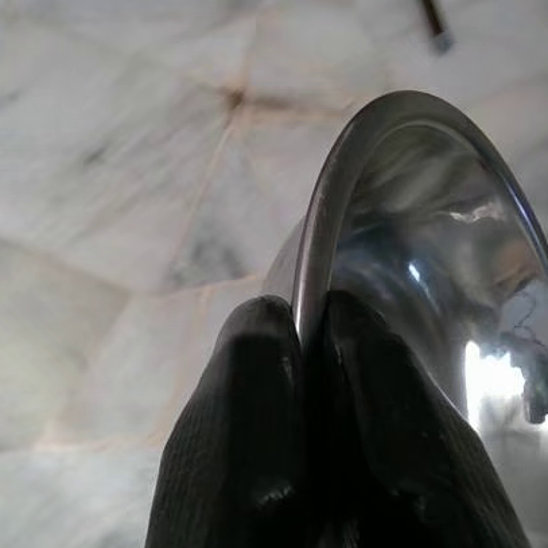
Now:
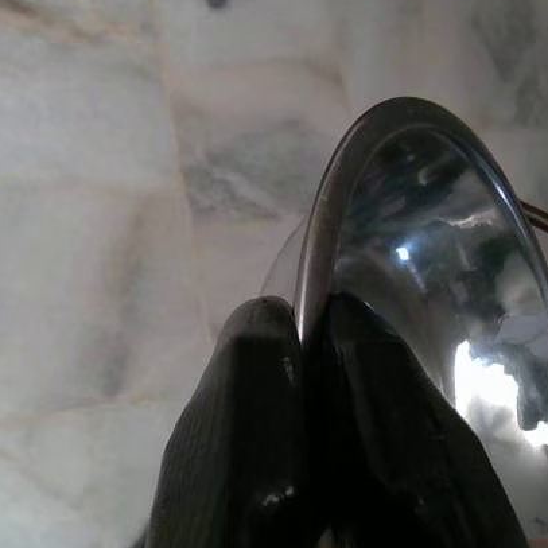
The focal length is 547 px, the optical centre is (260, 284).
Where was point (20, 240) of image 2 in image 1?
hidden
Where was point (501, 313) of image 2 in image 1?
moved
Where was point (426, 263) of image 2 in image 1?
moved
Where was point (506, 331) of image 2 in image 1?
moved
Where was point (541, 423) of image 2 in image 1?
moved
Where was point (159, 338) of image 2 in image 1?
hidden
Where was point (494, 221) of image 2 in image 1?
moved
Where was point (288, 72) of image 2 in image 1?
[524, 92]
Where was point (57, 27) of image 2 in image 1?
[312, 112]
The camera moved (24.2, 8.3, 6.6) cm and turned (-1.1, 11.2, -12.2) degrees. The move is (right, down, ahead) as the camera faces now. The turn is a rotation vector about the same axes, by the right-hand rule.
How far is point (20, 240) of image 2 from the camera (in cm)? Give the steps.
Match in image 1: hidden, so can't triangulate
Estimated depth ≈ 64.7 cm
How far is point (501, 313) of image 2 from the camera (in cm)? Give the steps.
Match in image 1: it moved, so can't triangulate
Estimated depth ≈ 20.3 cm
